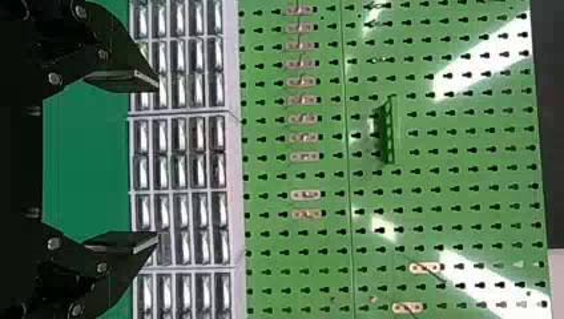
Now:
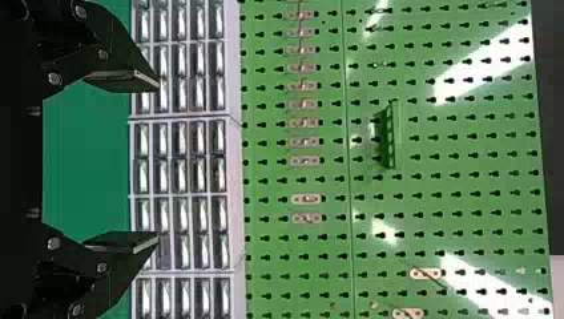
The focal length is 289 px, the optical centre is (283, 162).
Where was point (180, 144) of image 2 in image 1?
[179, 140]
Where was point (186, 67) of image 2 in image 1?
[185, 63]
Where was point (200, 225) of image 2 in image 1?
[200, 220]
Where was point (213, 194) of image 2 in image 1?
[213, 190]
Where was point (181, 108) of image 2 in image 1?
[180, 104]
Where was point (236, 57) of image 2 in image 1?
[235, 53]
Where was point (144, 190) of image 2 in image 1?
[144, 186]
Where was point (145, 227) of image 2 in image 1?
[146, 223]
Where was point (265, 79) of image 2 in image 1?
[264, 75]
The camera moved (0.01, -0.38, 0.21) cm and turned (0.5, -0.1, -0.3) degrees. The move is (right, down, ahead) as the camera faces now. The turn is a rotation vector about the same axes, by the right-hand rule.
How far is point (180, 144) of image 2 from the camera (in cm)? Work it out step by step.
Same point in image 1: (179, 140)
Lens distortion: small
With the camera's turn undone = (179, 140) rotated by (-0.5, 0.1, 0.3) degrees = (180, 142)
Parallax in y = 142 − 144 = -2 px, too small to triangulate
Depth ≈ 61.3 cm
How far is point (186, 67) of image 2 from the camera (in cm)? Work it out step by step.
Same point in image 1: (185, 63)
Lens distortion: small
With the camera's turn undone = (185, 63) rotated by (-0.5, 0.1, 0.3) degrees = (186, 65)
Parallax in y = 65 − 67 = -2 px, too small to triangulate
Depth ≈ 62.4 cm
